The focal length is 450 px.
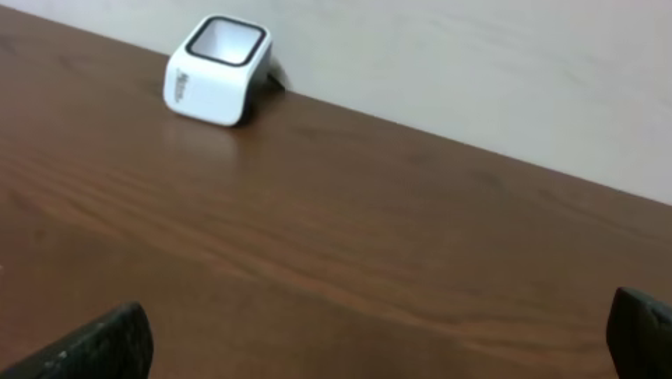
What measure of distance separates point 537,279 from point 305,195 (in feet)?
0.74

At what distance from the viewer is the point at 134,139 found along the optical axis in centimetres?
45.3

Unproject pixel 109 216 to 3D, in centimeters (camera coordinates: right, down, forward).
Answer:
(-17.1, 2.0, 35.8)

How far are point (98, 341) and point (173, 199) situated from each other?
322 mm

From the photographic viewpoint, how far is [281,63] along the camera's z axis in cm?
61.3

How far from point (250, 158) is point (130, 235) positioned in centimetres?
15.2

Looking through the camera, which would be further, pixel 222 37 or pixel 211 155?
pixel 222 37

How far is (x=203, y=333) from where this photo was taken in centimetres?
28.8

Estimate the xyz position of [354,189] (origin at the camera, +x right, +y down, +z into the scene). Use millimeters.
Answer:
(19, 0, 458)

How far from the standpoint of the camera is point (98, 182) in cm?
38.8

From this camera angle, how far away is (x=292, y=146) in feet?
1.65

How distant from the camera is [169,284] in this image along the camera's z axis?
31.5cm

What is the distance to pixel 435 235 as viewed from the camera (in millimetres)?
419

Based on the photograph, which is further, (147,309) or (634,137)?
(634,137)

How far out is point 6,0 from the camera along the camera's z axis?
667 millimetres

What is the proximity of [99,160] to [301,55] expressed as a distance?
0.29 metres

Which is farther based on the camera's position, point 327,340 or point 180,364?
point 327,340

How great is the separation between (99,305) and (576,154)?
55.6cm

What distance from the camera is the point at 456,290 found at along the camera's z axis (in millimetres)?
364

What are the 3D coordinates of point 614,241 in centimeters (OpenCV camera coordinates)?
(30.4, 5.7, 47.4)

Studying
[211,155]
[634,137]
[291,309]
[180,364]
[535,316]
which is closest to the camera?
[180,364]

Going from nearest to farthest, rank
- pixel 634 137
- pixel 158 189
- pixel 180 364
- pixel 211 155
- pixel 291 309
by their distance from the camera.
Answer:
pixel 180 364, pixel 291 309, pixel 158 189, pixel 211 155, pixel 634 137

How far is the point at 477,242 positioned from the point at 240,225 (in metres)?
0.22
